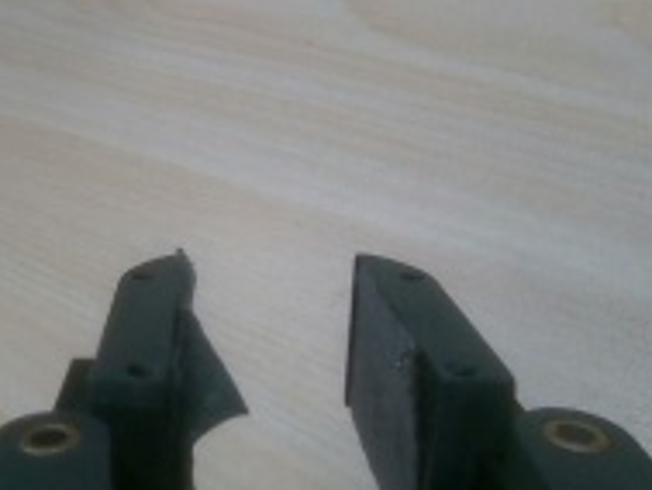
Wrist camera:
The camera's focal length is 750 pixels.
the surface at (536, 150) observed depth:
17.3 cm.
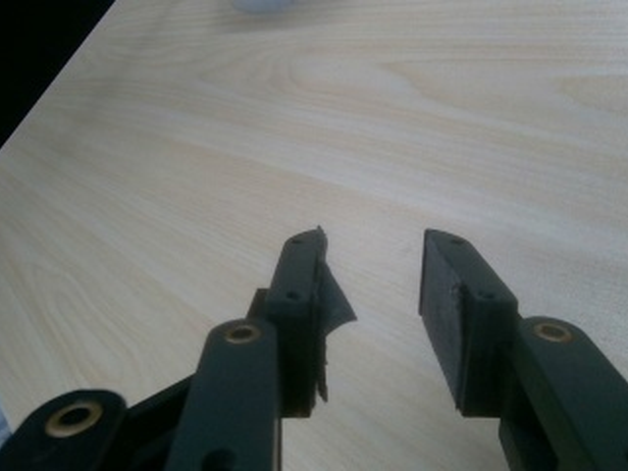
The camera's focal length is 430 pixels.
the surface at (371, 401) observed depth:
14.6 cm.
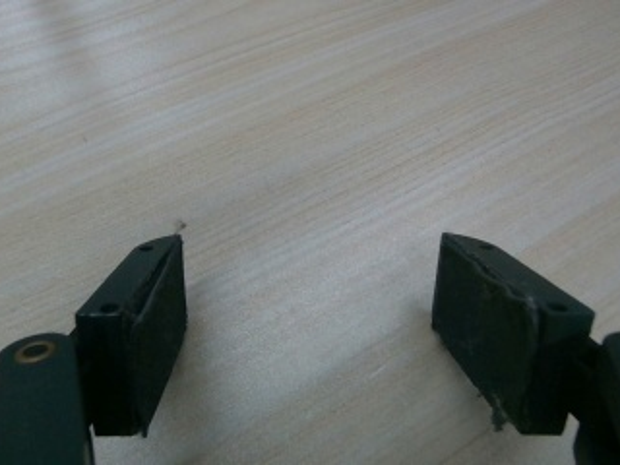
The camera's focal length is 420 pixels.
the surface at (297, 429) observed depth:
9.5 cm.
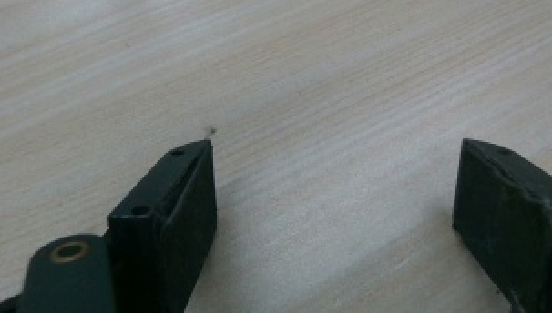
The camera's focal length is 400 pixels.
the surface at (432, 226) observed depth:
10.5 cm.
